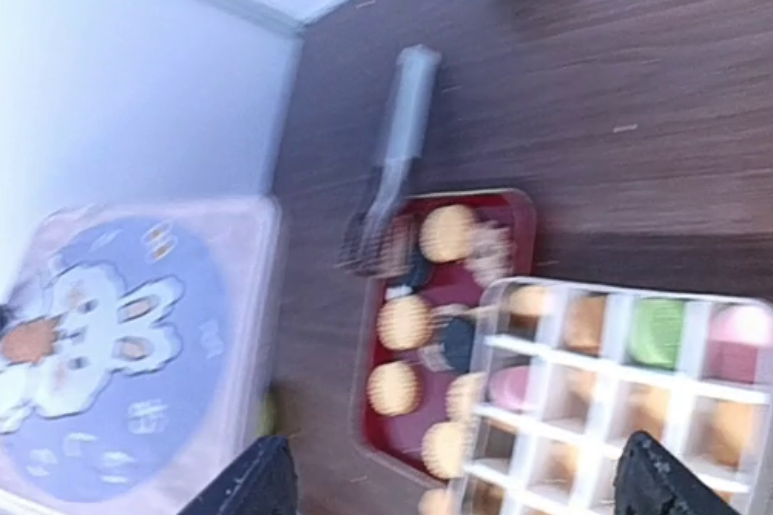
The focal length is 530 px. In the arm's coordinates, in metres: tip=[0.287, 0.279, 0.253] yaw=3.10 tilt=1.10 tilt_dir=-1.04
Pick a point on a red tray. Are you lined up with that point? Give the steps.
Red tray: pixel (394, 438)
Going straight down, the gripper lands at: (739, 406)
Error right in the picture ≈ -0.314 m
Error up in the picture ≈ -0.015 m
Picture right, in the arm's axes = (cos(yaw), sin(yaw)) = (cos(3.10), sin(3.10)) = (-0.999, 0.042)
Picture up, in the arm's axes = (-sin(yaw), cos(yaw)) = (-0.042, -0.999)
Move = error right · picture right + error up · picture up = -0.314 · (-0.999, 0.042) + (-0.015) · (-0.042, -0.999) = (0.314, 0.002) m
Goal = tip + move = (0.287, 0.279) + (0.314, 0.002) = (0.601, 0.281) m
Distance to move = √(0.314² + 0.002²) = 0.314 m
Lined up (within 0.02 m)? 0.314 ≥ 0.02, so no
